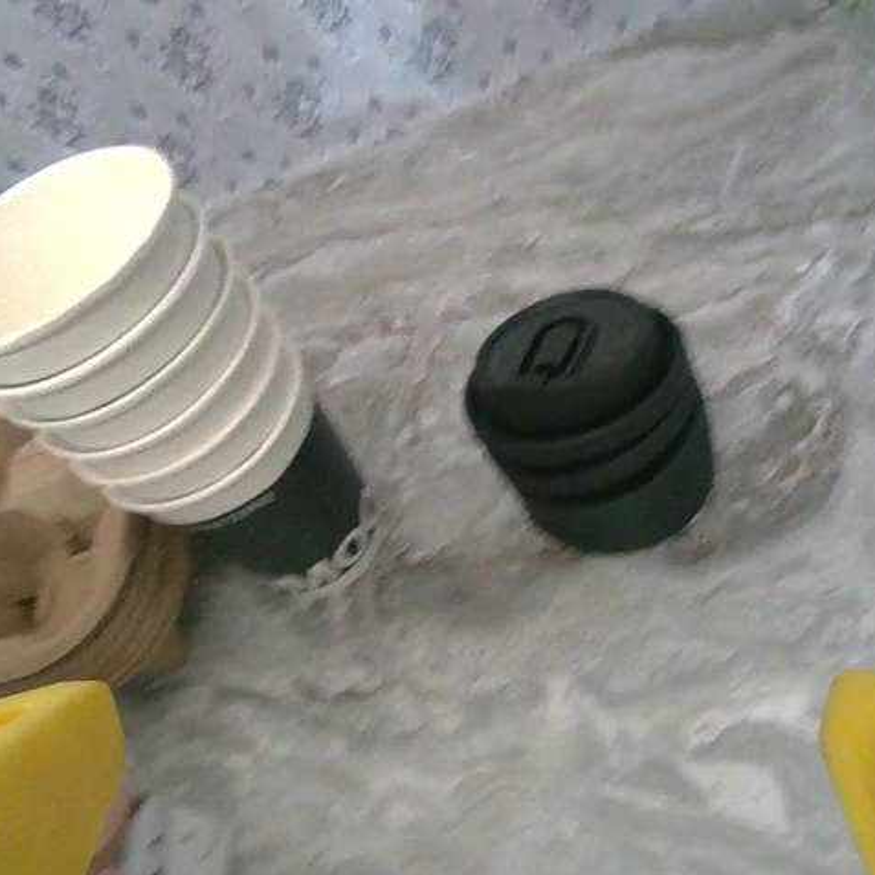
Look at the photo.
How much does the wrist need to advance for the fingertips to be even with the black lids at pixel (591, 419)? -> 15.9 centimetres
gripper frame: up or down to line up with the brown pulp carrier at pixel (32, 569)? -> Down
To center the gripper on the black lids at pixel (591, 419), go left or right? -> Right
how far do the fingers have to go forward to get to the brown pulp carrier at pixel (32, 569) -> 21.2 centimetres
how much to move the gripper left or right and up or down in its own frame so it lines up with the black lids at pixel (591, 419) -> Right: 4.4 centimetres, then down: 2.7 centimetres
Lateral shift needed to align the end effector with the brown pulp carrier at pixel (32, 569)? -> Left: 20.7 centimetres
